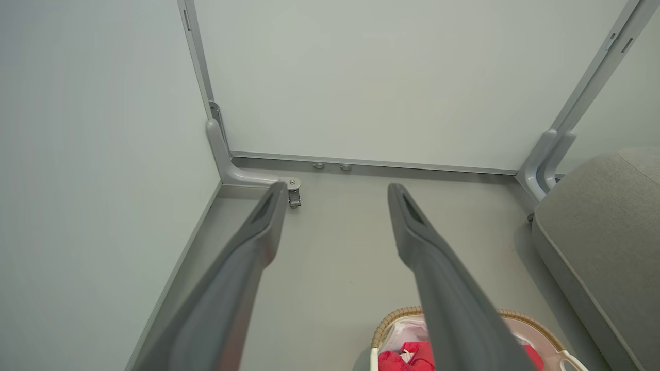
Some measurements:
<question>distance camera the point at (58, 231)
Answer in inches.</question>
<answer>9.6 in.</answer>
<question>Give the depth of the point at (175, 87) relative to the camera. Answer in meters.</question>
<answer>0.431 m.</answer>
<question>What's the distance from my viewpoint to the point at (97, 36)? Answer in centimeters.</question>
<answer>27.0 cm.</answer>
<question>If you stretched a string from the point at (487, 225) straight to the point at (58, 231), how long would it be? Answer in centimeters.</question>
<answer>87.6 cm.</answer>
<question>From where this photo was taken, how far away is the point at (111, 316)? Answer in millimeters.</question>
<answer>317 mm.</answer>
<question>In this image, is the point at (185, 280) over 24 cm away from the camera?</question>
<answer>Yes.</answer>
